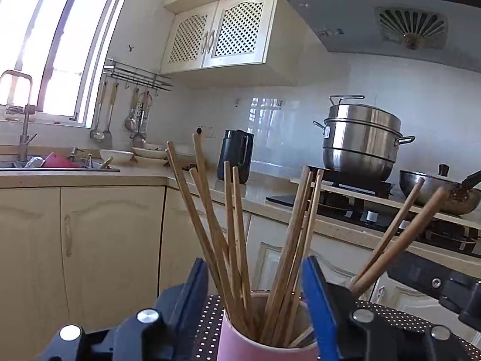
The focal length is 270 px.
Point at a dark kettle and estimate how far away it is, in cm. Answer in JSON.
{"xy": [237, 144], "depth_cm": 113.3}
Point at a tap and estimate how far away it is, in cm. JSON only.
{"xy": [32, 108], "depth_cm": 79.6}
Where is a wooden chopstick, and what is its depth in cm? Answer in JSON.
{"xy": [412, 197], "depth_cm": 16.2}
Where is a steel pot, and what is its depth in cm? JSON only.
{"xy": [363, 138], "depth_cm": 80.4}
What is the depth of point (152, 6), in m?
1.224
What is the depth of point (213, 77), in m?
1.369
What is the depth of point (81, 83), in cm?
112.3
